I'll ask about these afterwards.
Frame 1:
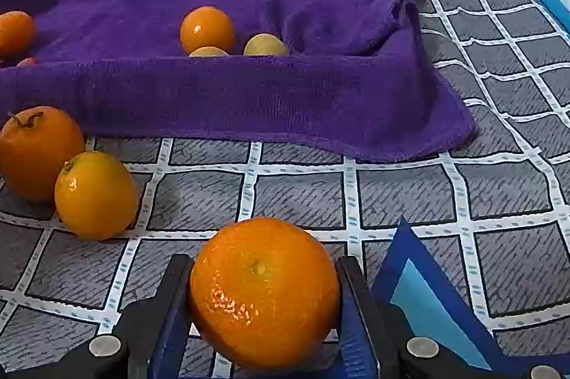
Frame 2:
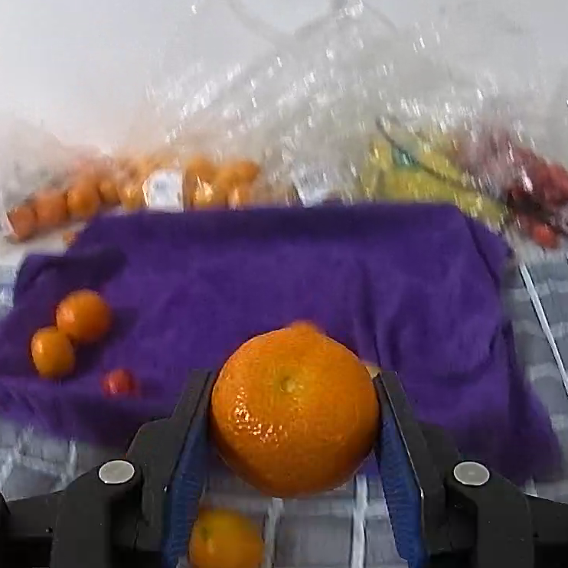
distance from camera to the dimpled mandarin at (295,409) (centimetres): 9.7
